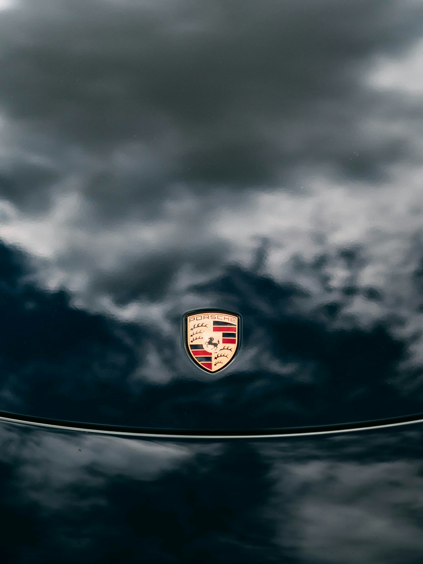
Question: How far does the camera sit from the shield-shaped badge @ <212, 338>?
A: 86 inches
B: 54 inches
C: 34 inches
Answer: C

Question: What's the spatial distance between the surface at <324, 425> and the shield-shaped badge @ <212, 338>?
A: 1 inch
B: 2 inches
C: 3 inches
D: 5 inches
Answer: D

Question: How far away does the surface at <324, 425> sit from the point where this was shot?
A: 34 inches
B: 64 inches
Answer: A

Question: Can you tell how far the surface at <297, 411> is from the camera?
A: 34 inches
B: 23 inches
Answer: A

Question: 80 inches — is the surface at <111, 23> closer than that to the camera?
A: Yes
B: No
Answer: A

